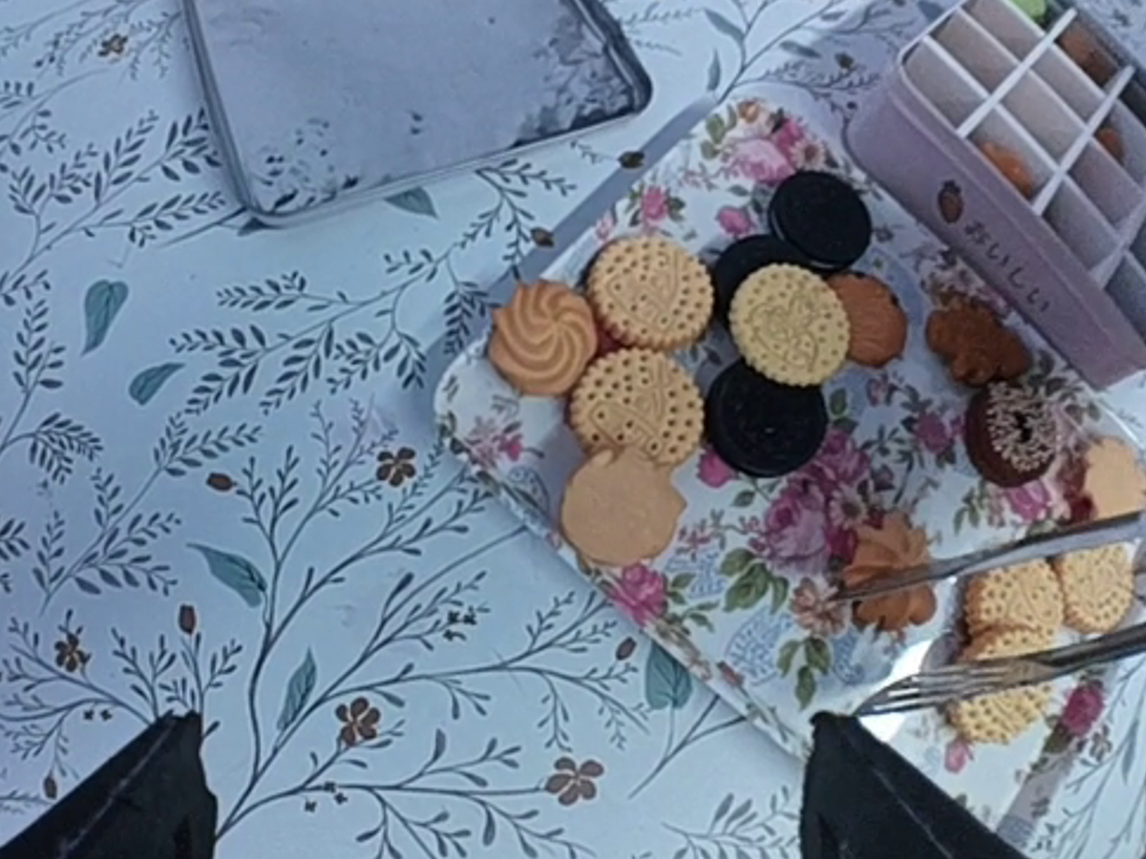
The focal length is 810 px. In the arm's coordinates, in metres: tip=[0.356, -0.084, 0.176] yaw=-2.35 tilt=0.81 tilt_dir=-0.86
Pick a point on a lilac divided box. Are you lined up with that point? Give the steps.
Lilac divided box: at (1097, 252)
Spot straight below the gripper: (465, 695)
Error right in the picture ≈ 0.281 m
Error up in the picture ≈ 0.165 m
Picture right, in the arm's axes = (cos(yaw), sin(yaw)) = (cos(-2.35), sin(-2.35)) = (-0.703, -0.711)
Picture up, in the arm's axes = (-sin(yaw), cos(yaw)) = (0.711, -0.703)
Move = error right · picture right + error up · picture up = 0.281 · (-0.703, -0.711) + 0.165 · (0.711, -0.703) = (-0.080, -0.316) m
Goal = tip + move = (0.356, -0.084) + (-0.080, -0.316) = (0.276, -0.400) m
Length of the move = √((-0.080)² + (-0.316)²) = 0.326 m
Lined up (within 0.02 m)? 0.326 ≥ 0.02, so no
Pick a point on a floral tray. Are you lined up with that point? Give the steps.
Floral tray: at (730, 599)
Spot straight below the gripper: (465, 695)
Error right in the picture ≈ 0.094 m
Error up in the picture ≈ 0.031 m
Picture right, in the arm's axes = (cos(yaw), sin(yaw)) = (cos(-2.35), sin(-2.35)) = (-0.703, -0.711)
Picture up, in the arm's axes = (-sin(yaw), cos(yaw)) = (0.711, -0.703)
Move = error right · picture right + error up · picture up = 0.094 · (-0.703, -0.711) + 0.031 · (0.711, -0.703) = (-0.044, -0.089) m
Goal = tip + move = (0.356, -0.084) + (-0.044, -0.089) = (0.312, -0.173) m
Length of the move = √((-0.044)² + (-0.089)²) = 0.099 m
Lined up (within 0.02 m)? 0.099 ≥ 0.02, so no
